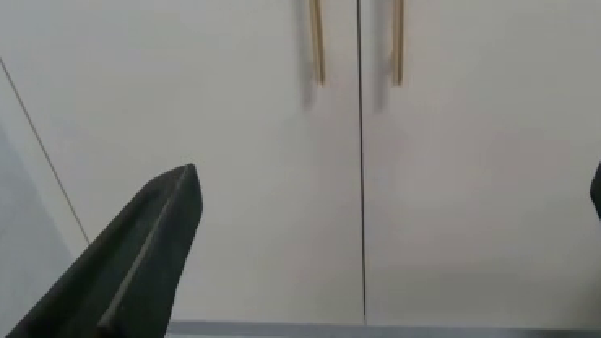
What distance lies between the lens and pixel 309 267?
80.1cm

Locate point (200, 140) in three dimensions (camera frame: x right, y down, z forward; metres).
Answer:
(-0.121, -0.034, 0.681)

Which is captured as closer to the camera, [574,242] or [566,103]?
[566,103]

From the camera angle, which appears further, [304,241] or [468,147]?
[304,241]

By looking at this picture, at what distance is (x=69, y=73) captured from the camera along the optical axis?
25.44 inches

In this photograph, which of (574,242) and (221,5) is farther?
(574,242)

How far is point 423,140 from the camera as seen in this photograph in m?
0.637

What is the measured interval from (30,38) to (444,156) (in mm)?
492

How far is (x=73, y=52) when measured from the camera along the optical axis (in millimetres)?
629

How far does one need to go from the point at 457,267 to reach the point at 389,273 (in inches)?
4.09

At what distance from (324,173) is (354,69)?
152 millimetres

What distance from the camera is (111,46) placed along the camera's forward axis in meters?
0.618

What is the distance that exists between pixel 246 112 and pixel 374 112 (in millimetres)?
153

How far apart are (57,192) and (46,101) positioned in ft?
0.484

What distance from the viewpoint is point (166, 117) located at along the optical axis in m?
0.666

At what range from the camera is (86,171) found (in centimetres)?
73.5

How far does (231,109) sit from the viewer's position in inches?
25.47

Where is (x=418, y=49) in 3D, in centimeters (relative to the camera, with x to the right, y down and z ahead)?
(12.8, -12.8, 56.7)

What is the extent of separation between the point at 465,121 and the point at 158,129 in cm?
37.4

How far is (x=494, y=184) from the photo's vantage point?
66.1 centimetres

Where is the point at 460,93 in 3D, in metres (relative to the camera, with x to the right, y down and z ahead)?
(0.183, -0.086, 0.592)
